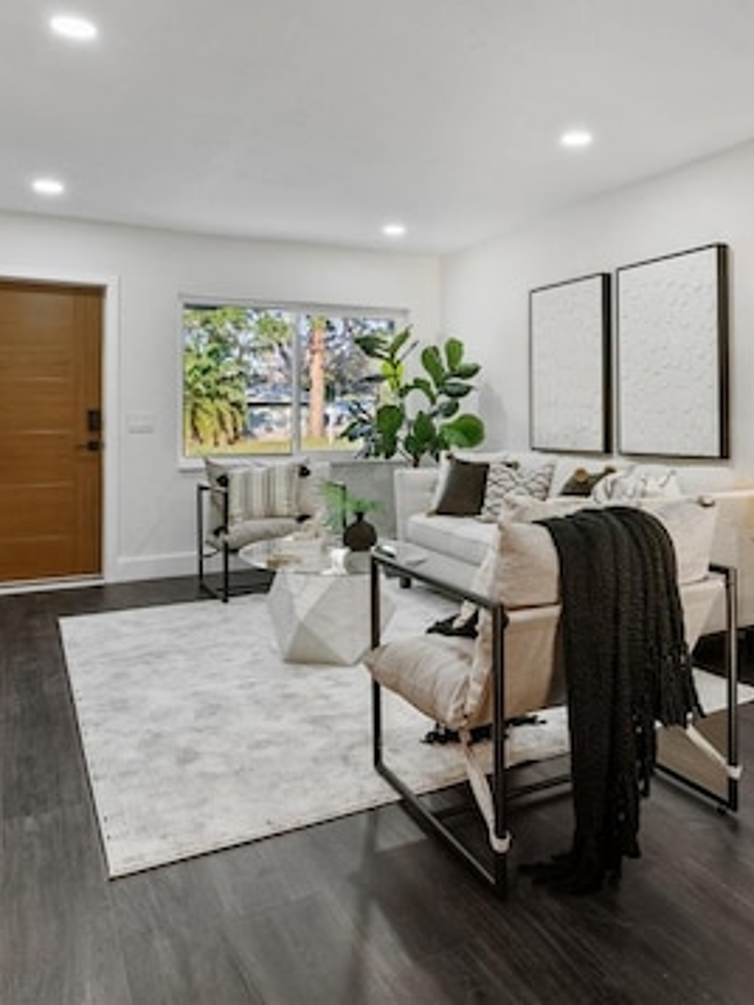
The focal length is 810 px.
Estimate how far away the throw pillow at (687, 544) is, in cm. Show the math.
Endpoints: (680, 498), (680, 585)
Actual size ≈ 25.8 cm
Size in pixels = 585 − 498 = 87 px
Depth = focal length × actual size / size in pixels = 810 × 25.8 / 87 = 240.2 cm
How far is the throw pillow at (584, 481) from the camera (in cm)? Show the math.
Endpoints: (558, 495), (616, 468)
Actual size ≈ 37.2 cm
Size in pixels = √((616 − 558)² + (495 − 468)²) = 64 px
Depth = focal length × actual size / size in pixels = 810 × 37.2 / 64 = 470.8 cm
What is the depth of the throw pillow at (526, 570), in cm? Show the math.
Endpoints: (525, 522), (525, 608)
Actual size ≈ 21.6 cm
Size in pixels = 608 − 522 = 86 px
Depth = focal length × actual size / size in pixels = 810 × 21.6 / 86 = 203.4 cm
